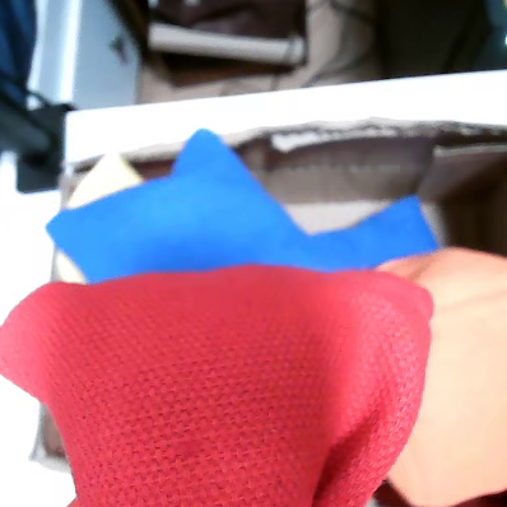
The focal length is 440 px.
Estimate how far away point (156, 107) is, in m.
0.277
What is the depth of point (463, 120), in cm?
23.1
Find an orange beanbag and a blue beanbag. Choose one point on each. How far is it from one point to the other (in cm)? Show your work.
Orange beanbag: at (497, 382), depth ≈ 12.0 cm
Blue beanbag: at (217, 209), depth ≈ 16.1 cm
Offset in the image plane ≈ 9.1 cm
Depth offset = 16.1 - 12.0 = 4.1 cm
Straight-line distance = √(offset in the image plane² + depth offset²) = √(9.1² + 4.1²) = 10.0 cm
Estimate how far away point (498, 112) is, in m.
0.228
